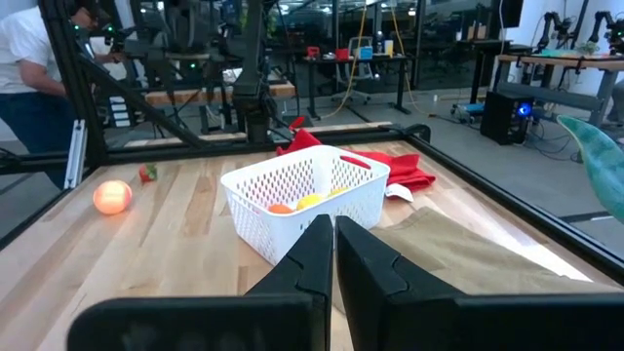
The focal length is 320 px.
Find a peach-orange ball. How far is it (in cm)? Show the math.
Pixel: (113, 191)
Edges: (100, 185), (124, 209)
Size in pixels = √((124 - 100)² + (209 - 185)²) = 34 px
Actual size ≈ 5.3 cm
Depth = focal length × actual size / size in pixels = 320 × 5.3 / 34 = 49.9 cm
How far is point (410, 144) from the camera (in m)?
0.780
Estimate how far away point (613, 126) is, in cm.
283.7
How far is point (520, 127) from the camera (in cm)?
315.6
